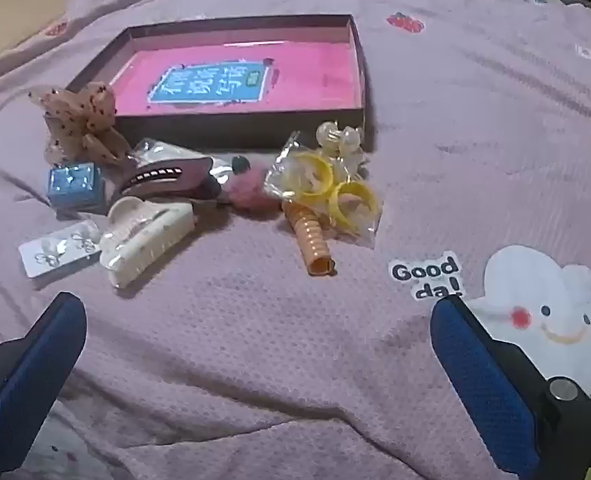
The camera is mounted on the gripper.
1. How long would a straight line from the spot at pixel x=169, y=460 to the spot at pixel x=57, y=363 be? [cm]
16.6 cm
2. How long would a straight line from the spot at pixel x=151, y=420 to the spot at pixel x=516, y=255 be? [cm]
25.2 cm
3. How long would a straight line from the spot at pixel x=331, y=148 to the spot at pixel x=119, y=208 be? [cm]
15.8 cm
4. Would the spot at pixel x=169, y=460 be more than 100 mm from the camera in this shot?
yep
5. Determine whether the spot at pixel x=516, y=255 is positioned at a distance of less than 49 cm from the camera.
yep
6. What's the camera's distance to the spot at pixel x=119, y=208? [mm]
270 mm
